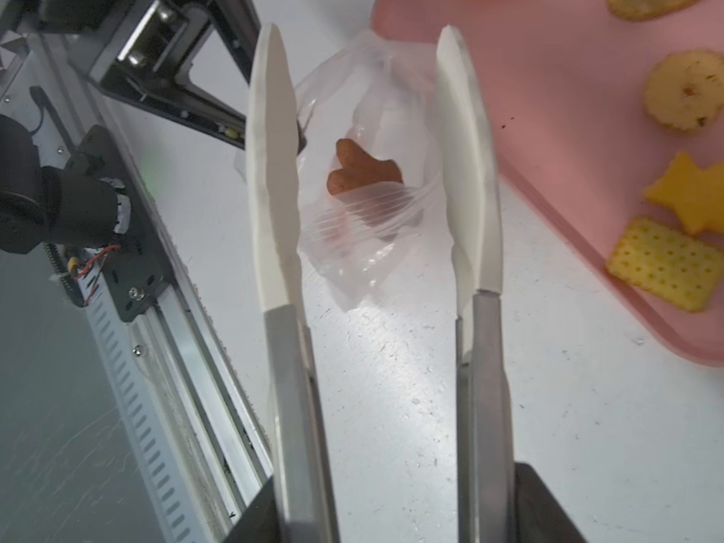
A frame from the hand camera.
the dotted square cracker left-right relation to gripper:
Right.
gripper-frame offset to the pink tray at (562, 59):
Right 0.112 metres, up 0.071 metres, forward 0.214 metres.
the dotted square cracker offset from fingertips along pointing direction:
0.127 metres.
